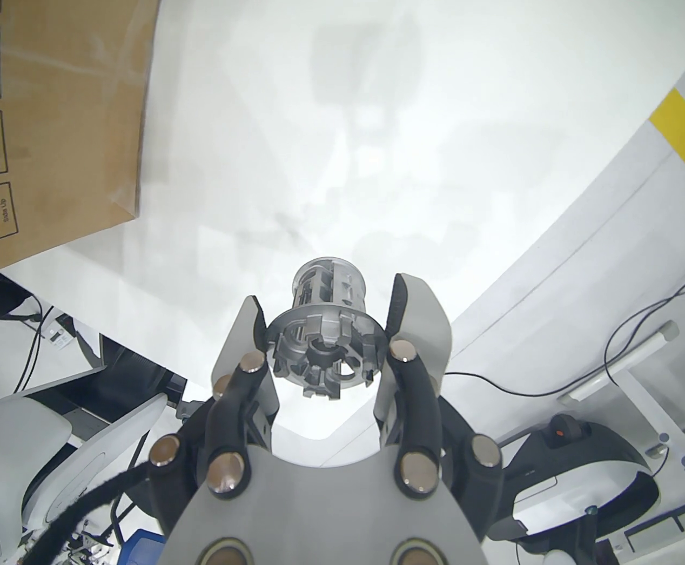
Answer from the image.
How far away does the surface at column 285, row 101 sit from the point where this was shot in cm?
17.7 centimetres.

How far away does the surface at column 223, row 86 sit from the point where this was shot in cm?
17.7 centimetres.

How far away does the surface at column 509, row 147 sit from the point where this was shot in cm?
17.1 centimetres.

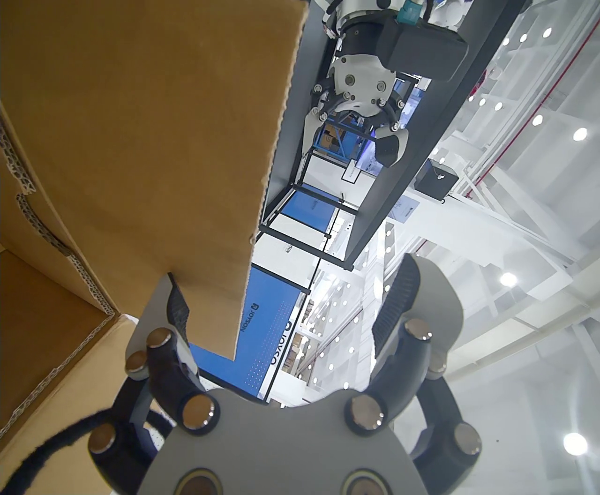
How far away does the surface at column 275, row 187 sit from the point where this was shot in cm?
77.9 centimetres.

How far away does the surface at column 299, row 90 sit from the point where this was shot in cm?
54.7 centimetres.

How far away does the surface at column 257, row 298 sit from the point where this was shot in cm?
265.2 centimetres.

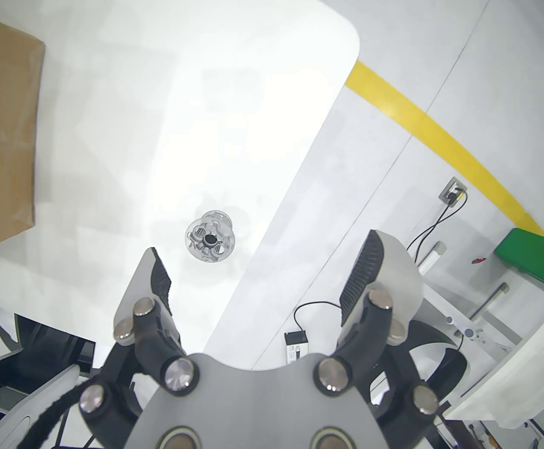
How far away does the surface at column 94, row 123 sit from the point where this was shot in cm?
22.5 centimetres.

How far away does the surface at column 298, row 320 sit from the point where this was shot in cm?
112.3 centimetres.

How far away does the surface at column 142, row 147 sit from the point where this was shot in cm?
24.1 centimetres.

